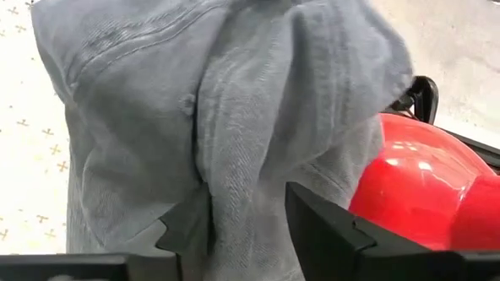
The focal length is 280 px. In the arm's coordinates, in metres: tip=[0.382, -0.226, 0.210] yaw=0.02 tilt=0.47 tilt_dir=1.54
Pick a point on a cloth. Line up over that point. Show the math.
Cloth: pixel (238, 169)
Spot straight below the gripper: (254, 196)
Error right in the picture ≈ -0.008 m
Error up in the picture ≈ 0.010 m
Picture right, in the arm's axes = (cos(yaw), sin(yaw)) = (cos(0.02), sin(0.02)) = (1.000, 0.020)
Picture up, in the arm's axes = (-sin(yaw), cos(yaw)) = (-0.020, 1.000)
Move = error right · picture right + error up · picture up = -0.008 · (1.000, 0.020) + 0.010 · (-0.020, 1.000) = (-0.008, 0.010) m
Goal = tip + move = (0.382, -0.226) + (-0.008, 0.010) = (0.374, -0.216) m
Length of the move = √((-0.008)² + 0.010²) = 0.013 m
Lined up to begin with (within 0.02 m)? 0.013 < 0.02, so yes
